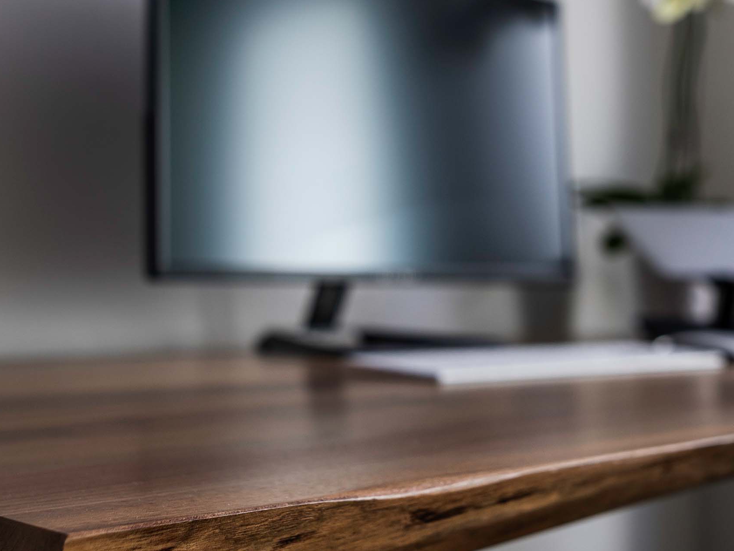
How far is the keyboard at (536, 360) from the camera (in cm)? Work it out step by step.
Edges: (370, 369), (721, 355)
True span ~ 30.6 cm
Span in the image = sqrt((721 - 370)**2 + (369 - 355)**2) = 351 px
Focal length ~ 980 px
Distance from the camera = focal length * true span / span in the image = 980 * 30.6 / 351 = 85.4 cm
